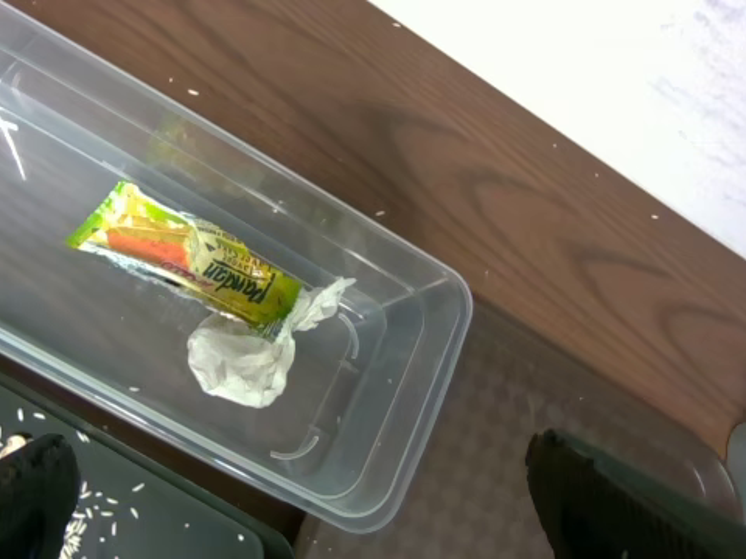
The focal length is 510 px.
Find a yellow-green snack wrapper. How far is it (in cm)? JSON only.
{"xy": [156, 239], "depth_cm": 30.1}
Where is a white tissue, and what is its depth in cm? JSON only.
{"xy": [241, 364], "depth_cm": 28.6}
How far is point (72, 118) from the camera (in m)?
0.303
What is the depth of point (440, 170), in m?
0.400
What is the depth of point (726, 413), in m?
0.409
